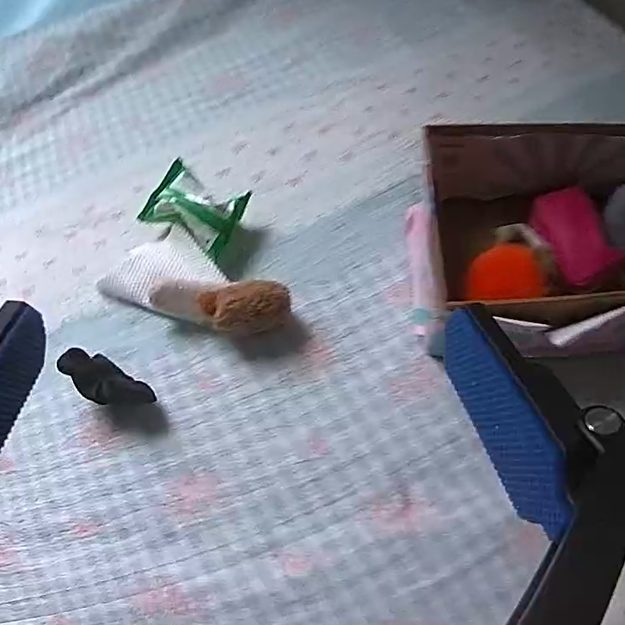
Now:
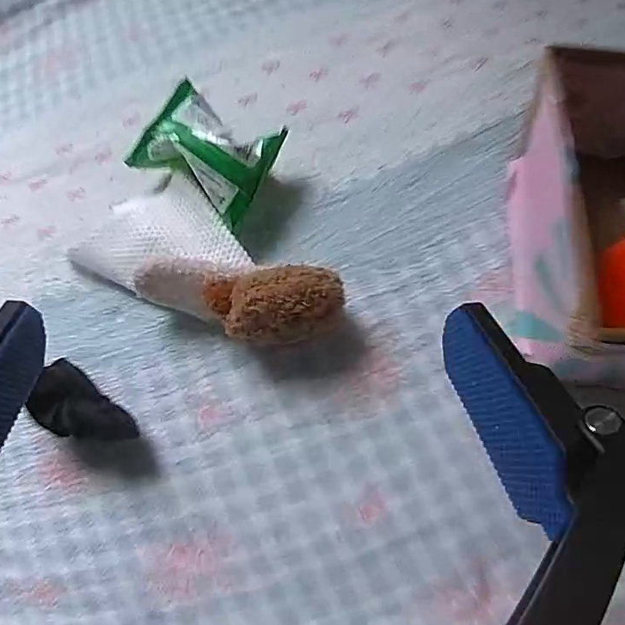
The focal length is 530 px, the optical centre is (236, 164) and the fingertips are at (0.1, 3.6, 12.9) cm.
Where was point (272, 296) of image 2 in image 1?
[242, 297]
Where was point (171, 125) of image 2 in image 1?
[170, 192]
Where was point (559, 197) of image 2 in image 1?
[431, 229]
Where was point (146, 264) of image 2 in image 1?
[156, 286]
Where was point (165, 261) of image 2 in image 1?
[169, 282]
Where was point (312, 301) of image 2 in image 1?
[269, 301]
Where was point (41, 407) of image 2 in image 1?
[88, 382]
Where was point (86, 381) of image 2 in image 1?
[115, 367]
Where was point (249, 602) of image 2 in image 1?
[237, 517]
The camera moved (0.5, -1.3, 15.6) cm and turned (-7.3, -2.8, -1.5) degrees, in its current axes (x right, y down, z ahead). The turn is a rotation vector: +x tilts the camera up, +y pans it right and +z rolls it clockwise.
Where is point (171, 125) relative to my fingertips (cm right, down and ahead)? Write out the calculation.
In image 1: (170, 192)
Lens distortion: small
With the camera's turn undone = (170, 192) rotated by (7.3, 2.8, 1.5) degrees = (196, 123)
Parallax in x = 196 - 171 = 25 px
Pixels from centre = 196 - 236 = -40 px
Depth = (focal length × move right - pixels from centre × move ahead) / parallax = (530 × 0.5 - (-40) × 15.6) / 25 = (265 - (-624)) / 25 = 889 / 25 = 35.6 cm
Right of the camera = (x - centre x) × depth / focal length = (171 - 236) × 35.6 / 530 = -4.4 cm
Down from the camera = (y - centre y) × depth / focal length = (125 - 164) × 35.6 / 530 = -2.6 cm
Offset = (right, down, depth) - fingertips = (-4.4, -2.6, 35.6) - (0.1, 3.6, 12.9) = (-4.5, -6.2, 22.7) cm
Would closing now pinch that exact spot? no
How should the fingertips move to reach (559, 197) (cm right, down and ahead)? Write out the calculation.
In image 1: (431, 229)
Lens distortion: too large to triangulate
Depth by eye ≈ 23.2 cm
Right of the camera ≈ 16.3 cm
Down from the camera ≈ 1.6 cm
Offset = (right, down, depth) - fingertips = (16.3, 1.6, 23.2) - (0.1, 3.6, 12.9) = (16.2, -2.0, 10.3) cm
Would closing now pinch that exact spot? no
